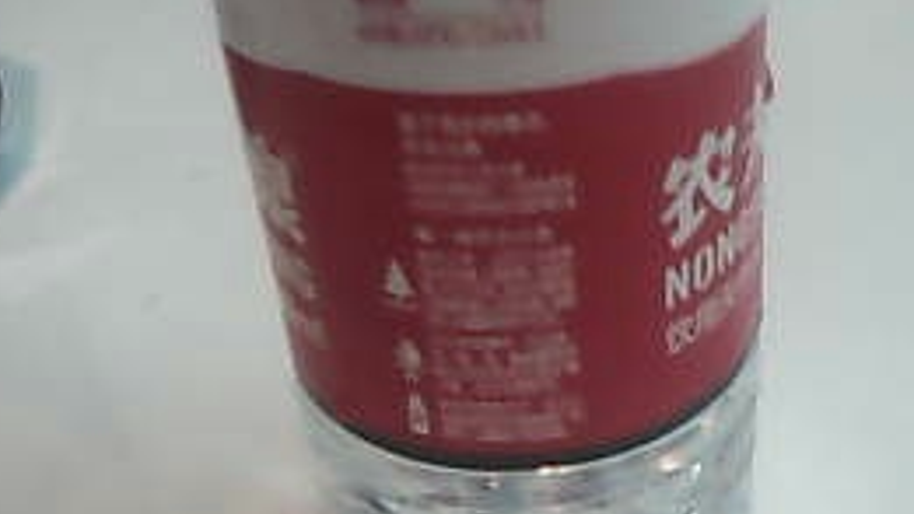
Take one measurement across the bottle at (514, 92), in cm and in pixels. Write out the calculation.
Real size ≈ 6.0 cm
Opposite edges: (236, 92), (768, 92)
Size in pixels = 768 - 236 = 532 px
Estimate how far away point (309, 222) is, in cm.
17.9
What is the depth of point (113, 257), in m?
0.293
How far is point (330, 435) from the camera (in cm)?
20.4
